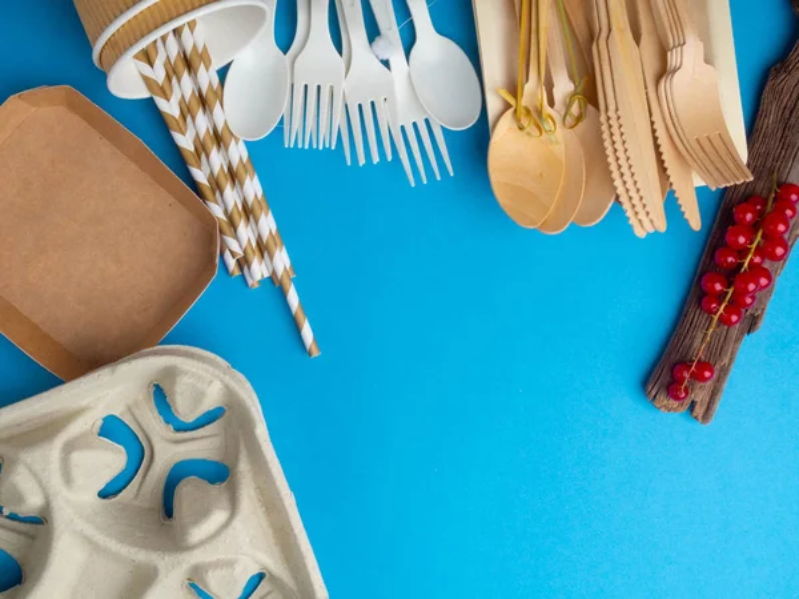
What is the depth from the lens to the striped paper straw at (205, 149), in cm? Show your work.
Opposite edges: (151, 41), (259, 282)
Actual span across the line of sight ≈ 11.1 cm
Apparent span = sqrt((259 - 151)^2 + (282 - 41)^2) = 264 px
Focal length ≈ 1070 px
Distance from the camera = focal length * actual span / apparent span = 1070 * 11.1 / 264 = 45.0 cm
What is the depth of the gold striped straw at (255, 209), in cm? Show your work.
Opposite edges: (184, 26), (313, 356)
Actual span across the line of sight ≈ 15.5 cm
Apparent span = sqrt((313 - 184)^2 + (356 - 26)^2) = 354 px
Distance from the camera = focal length * actual span / apparent span = 1070 * 15.5 / 354 = 46.9 cm
